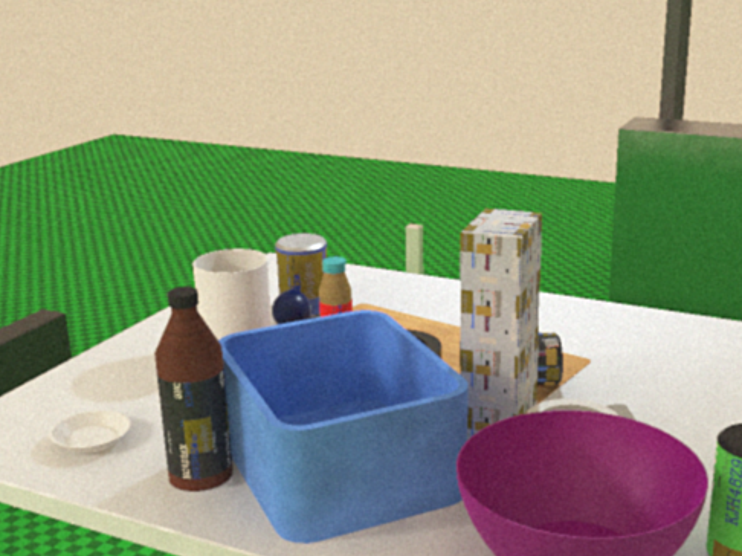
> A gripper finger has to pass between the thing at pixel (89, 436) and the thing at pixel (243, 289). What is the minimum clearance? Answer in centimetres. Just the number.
18.7
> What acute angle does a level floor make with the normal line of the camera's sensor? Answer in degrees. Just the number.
20
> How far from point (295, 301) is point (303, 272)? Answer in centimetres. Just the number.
6.0
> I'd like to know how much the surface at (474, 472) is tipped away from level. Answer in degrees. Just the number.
71
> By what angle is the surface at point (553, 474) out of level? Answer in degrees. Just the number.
59
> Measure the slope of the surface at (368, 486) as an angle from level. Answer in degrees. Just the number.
90
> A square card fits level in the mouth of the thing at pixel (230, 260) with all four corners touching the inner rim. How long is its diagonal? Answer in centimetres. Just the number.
9.4
